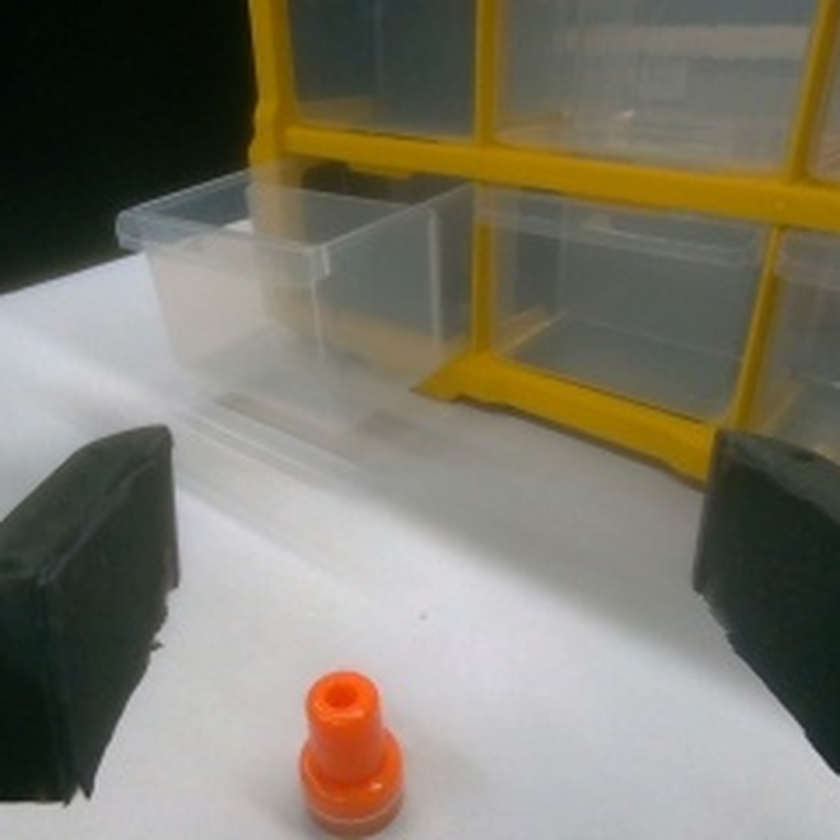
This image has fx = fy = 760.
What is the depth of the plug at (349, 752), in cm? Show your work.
Real size ≈ 2.5 cm
Endpoints: (302, 752), (400, 752)
Size in pixels = 400 − 302 = 98 px
Depth = focal length × real size ÷ size in pixels = 760 × 2.5 ÷ 98 = 19.4 cm
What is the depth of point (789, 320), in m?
0.264
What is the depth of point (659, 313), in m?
0.300
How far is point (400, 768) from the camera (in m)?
0.192
